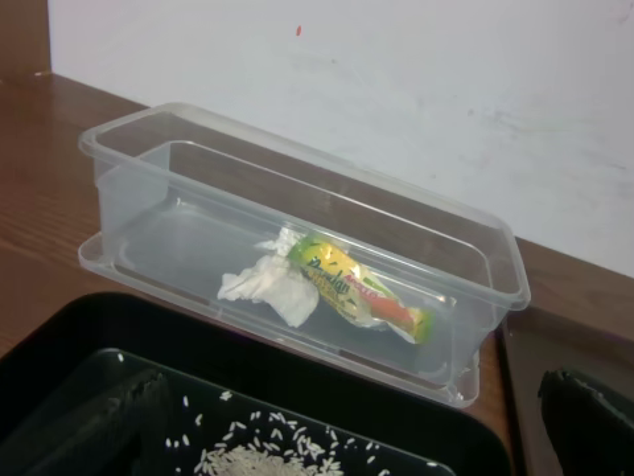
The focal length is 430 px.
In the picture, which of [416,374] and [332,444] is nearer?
[332,444]

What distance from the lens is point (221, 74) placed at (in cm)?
60.7

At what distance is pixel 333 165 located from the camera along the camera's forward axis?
414 millimetres

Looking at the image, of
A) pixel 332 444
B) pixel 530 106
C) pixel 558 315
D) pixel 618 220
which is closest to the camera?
pixel 332 444

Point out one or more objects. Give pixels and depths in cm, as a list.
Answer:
- yellow-green printed snack wrapper (354, 288): 29.3 cm
- crumpled white tissue (266, 286): 32.7 cm

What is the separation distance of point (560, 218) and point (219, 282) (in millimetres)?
481

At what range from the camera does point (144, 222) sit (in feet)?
1.075

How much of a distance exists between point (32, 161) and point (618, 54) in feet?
2.155

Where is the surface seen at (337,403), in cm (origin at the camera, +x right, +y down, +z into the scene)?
(1.3, 10.4, 26.9)

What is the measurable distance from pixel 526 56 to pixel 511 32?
3.3cm

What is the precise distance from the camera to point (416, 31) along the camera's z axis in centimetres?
51.5

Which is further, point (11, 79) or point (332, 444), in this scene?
point (11, 79)

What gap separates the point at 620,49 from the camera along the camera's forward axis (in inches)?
18.34

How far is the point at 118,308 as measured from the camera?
0.274 m

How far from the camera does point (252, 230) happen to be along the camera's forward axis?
0.299 metres

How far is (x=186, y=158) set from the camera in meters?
0.415

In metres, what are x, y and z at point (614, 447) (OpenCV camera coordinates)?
(0.050, 0.035, 0.067)

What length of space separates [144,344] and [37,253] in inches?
5.54
